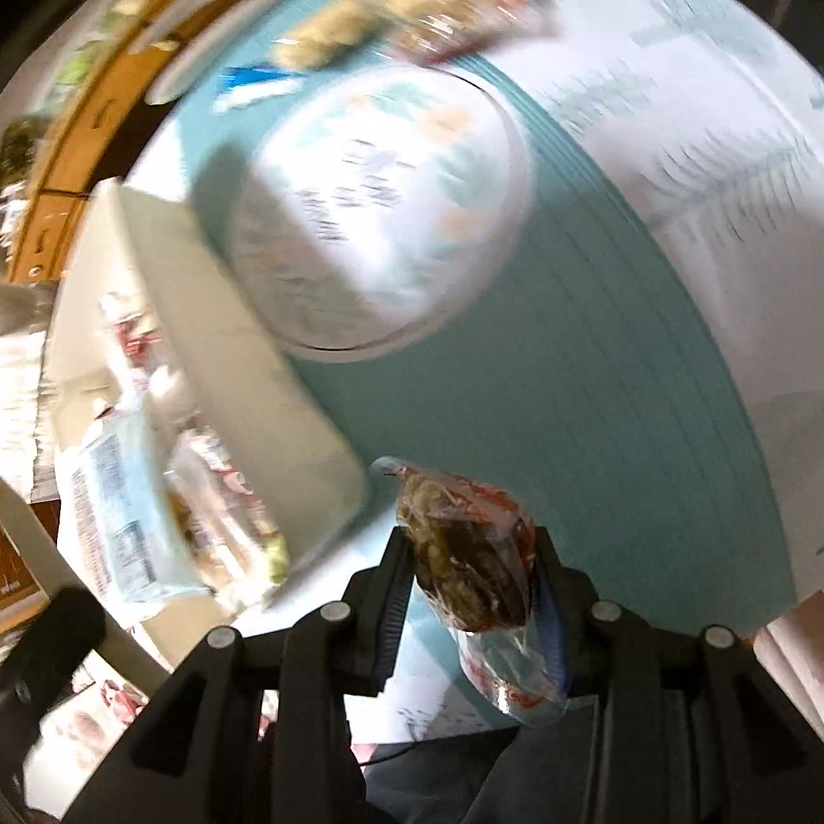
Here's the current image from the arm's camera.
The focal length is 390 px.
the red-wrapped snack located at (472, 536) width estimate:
36 millimetres
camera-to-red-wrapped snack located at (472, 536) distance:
106 millimetres
